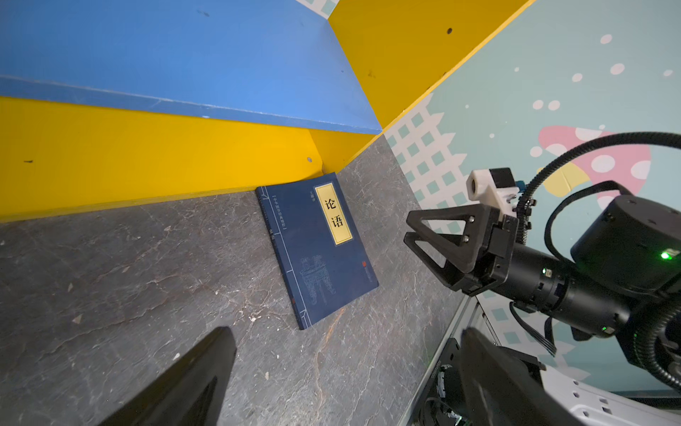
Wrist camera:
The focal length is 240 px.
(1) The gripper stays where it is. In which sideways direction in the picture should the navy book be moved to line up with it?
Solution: Right
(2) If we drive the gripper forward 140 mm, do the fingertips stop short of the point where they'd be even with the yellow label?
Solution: Yes
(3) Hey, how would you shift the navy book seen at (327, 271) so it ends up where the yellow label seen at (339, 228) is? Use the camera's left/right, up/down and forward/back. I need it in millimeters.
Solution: 16 mm right / 55 mm up / 36 mm forward
